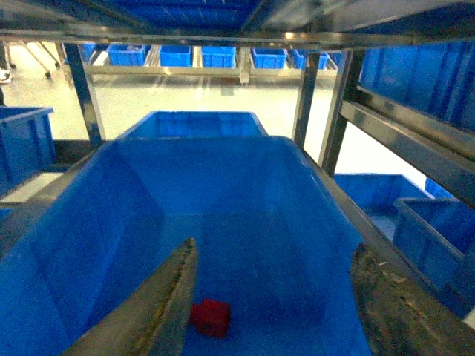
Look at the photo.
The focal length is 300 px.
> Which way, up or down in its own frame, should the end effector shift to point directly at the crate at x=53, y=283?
Down.
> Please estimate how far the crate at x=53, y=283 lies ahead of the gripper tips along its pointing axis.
Roughly 13.4 centimetres.
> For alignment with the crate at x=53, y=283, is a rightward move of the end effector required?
no
